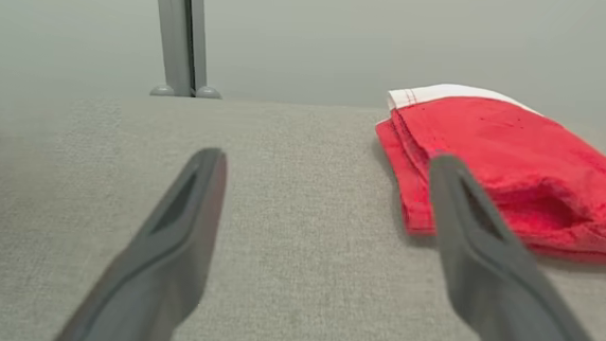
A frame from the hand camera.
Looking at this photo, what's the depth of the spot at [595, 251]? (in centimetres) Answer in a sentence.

That's 29.9 centimeters.

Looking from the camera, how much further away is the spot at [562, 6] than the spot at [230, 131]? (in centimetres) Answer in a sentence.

The spot at [562, 6] is 29.2 centimeters farther back.

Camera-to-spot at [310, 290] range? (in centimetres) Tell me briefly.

27.4 centimeters from the camera.

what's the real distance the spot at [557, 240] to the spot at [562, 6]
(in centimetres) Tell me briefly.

About 56.2 centimeters.

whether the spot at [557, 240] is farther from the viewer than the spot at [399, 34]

No.

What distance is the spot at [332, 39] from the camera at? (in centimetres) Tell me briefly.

Roughly 75.8 centimeters.

